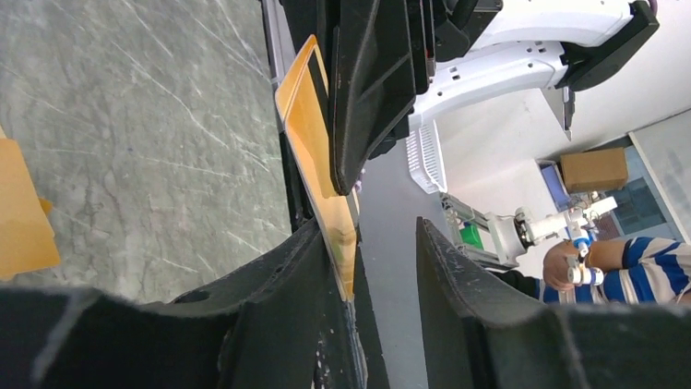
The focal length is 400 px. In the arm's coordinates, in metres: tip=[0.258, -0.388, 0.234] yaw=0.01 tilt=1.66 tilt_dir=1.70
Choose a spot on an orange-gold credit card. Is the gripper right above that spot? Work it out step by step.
Orange-gold credit card: at (294, 97)
Spot straight below the gripper: (88, 364)
Gap right in the picture: about -0.053 m (measured parallel to the ground, though from here the point appears right of the landing spot)
Gap up in the picture: about 0.009 m
Picture right, in the arm's axes = (cos(yaw), sin(yaw)) = (cos(0.01), sin(0.01)) = (1.000, 0.010)
Picture up, in the arm's axes = (-sin(yaw), cos(yaw)) = (-0.010, 1.000)
Move = gap right * picture right + gap up * picture up = -0.053 * (1.000, 0.010) + 0.009 * (-0.010, 1.000) = (-0.053, 0.008) m
Goal = tip + move = (0.258, -0.388) + (-0.053, 0.008) = (0.205, -0.380) m
Length of the move = sqrt((-0.053)^2 + 0.008^2) = 0.054 m
Lined up (within 0.02 m)? 0.054 >= 0.02, so no
